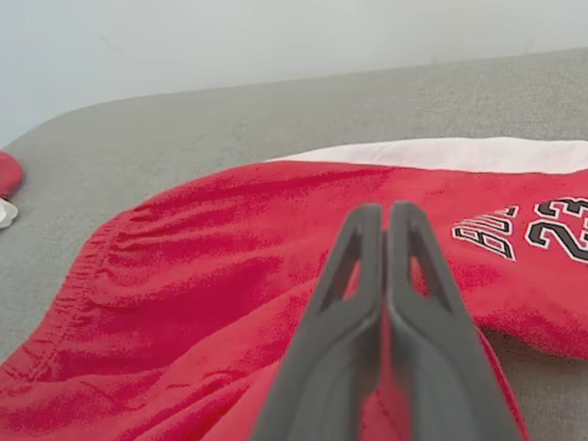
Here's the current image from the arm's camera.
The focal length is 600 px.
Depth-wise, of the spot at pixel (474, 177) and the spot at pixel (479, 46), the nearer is the spot at pixel (474, 177).
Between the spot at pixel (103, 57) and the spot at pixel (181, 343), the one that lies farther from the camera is the spot at pixel (103, 57).
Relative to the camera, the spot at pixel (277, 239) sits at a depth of 30.5cm.
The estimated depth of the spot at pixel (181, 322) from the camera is 29.7cm.
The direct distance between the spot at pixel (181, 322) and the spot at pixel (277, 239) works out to 5.9cm.
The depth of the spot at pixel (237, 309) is 29.5cm.
